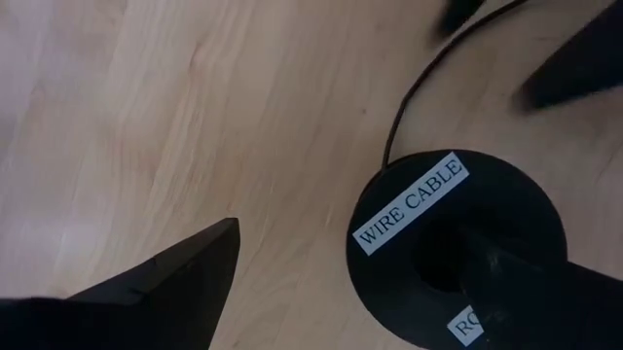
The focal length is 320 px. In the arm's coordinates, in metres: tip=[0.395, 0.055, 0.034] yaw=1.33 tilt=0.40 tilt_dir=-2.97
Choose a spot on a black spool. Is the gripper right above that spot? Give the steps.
Black spool: at (458, 248)
Where the gripper would land: (348, 221)
Offset right in the image: about 0.037 m
Offset up in the image: about -0.003 m
Image right, in the arm's axes = (cos(yaw), sin(yaw)) = (cos(1.33), sin(1.33)) = (0.238, 0.971)
Image up, in the arm's axes = (-sin(yaw), cos(yaw)) = (-0.971, 0.238)
Move = offset right * image right + offset up * image up = 0.037 * (0.238, 0.971) + (-0.003) * (-0.971, 0.238) = (0.012, 0.035) m
New position = tip + move = (0.395, 0.055) + (0.012, 0.035) = (0.407, 0.090) m
Distance to move = sqrt(0.012^2 + 0.035^2) = 0.037 m
Lined up (within 0.02 m)? 0.037 >= 0.02, so no
